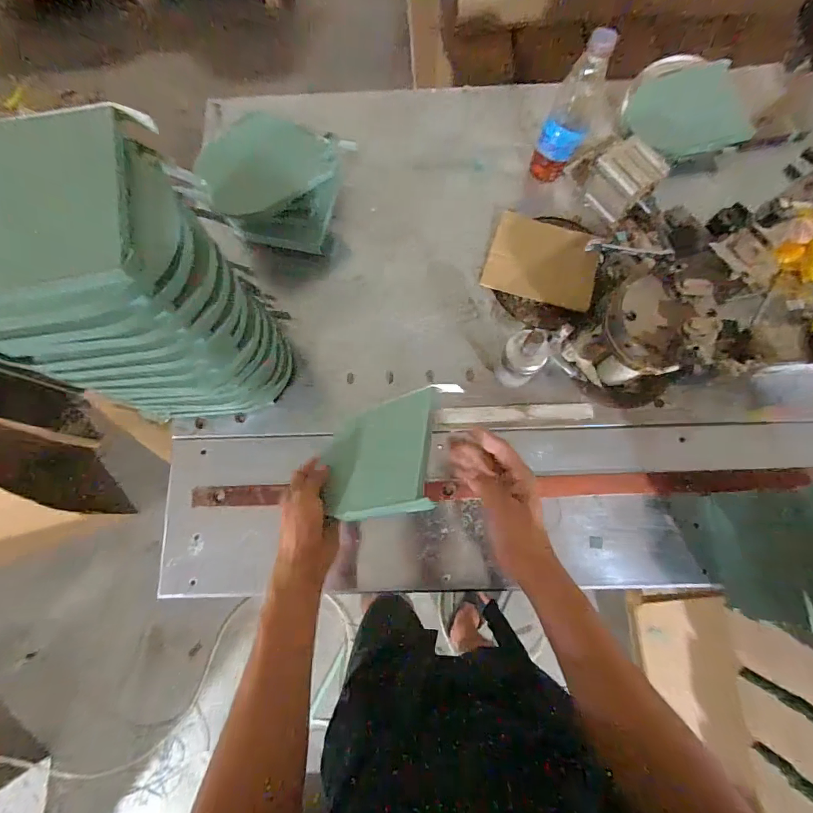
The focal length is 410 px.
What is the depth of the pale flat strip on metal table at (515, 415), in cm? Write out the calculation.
Endpoints: (437, 417), (593, 410)
Physical size ≈ 22.6 cm
Size in pixels = √((593 − 437)² + (417 − 410)²) = 156 px
Depth = focal length × physical size ÷ size in pixels = 410 × 22.6 ÷ 156 = 59.4 cm
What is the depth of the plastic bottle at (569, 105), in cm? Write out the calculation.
Endpoints: (613, 29), (539, 181)
Physical size ≈ 24.9 cm
Size in pixels = √((613 − 539)² + (181 − 29)²) = 169 px
Depth = focal length × physical size ÷ size in pixels = 410 × 24.9 ÷ 169 = 60.4 cm
